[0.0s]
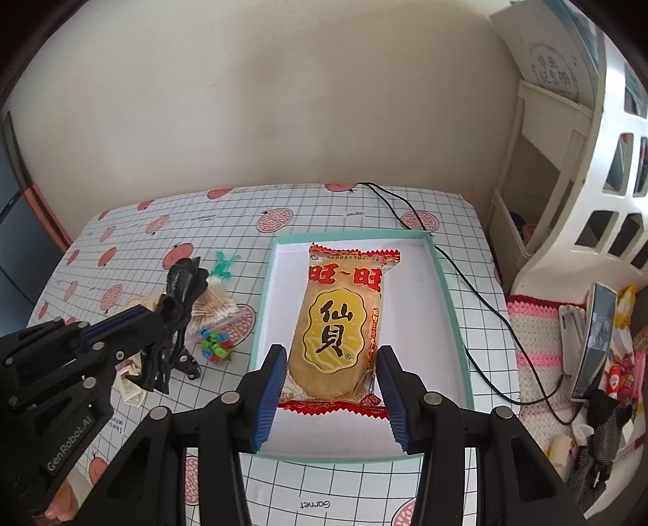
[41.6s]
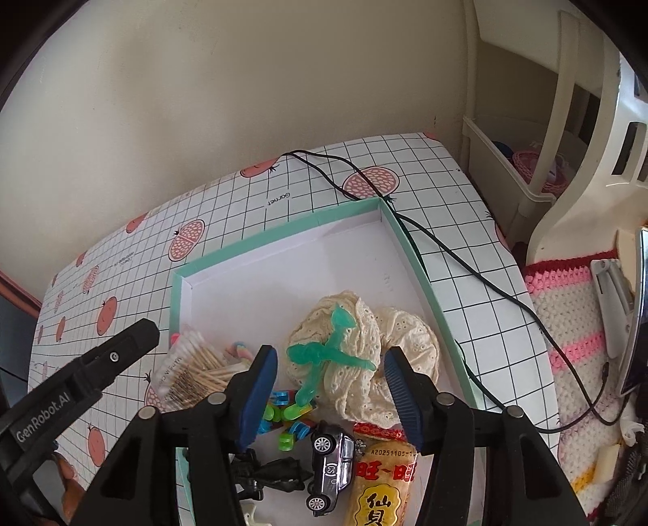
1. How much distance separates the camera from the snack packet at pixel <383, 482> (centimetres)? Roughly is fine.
Around 12 cm.
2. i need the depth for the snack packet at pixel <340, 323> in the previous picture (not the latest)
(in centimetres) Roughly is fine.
That's 11 cm.
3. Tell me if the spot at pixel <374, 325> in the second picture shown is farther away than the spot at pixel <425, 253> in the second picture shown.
no
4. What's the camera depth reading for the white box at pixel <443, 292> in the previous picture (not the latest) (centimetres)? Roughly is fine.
Maybe 29 cm.
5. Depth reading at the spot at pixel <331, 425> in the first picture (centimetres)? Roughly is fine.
It's about 23 cm away.
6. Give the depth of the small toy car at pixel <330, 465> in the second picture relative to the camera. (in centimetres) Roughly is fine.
That's 13 cm.
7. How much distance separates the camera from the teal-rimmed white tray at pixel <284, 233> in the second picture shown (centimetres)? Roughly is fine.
The camera is 23 cm from the teal-rimmed white tray at pixel <284, 233> in the second picture shown.
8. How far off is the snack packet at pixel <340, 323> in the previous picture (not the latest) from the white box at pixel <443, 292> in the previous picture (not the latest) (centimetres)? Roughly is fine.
Just about 23 cm.
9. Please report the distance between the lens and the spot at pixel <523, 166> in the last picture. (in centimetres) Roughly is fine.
I'd say 26 cm.
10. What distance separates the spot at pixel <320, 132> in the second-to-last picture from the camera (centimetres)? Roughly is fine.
It's 46 cm away.
